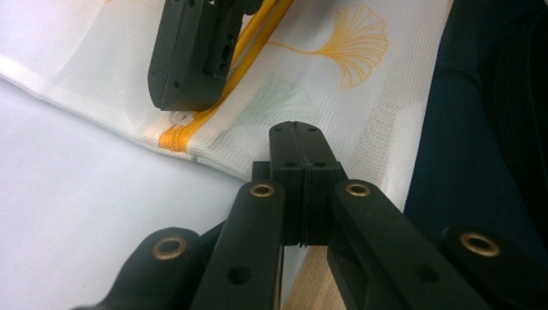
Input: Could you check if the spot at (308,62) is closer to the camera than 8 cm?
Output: No.
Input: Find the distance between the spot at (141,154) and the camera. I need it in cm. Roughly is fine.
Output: 11 cm.
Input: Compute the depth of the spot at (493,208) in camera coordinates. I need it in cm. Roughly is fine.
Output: 16 cm.
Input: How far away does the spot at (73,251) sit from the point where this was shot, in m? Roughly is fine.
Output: 0.10 m.
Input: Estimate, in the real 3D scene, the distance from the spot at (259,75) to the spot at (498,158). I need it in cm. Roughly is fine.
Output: 16 cm.
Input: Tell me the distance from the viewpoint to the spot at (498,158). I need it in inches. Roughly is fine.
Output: 7 in.
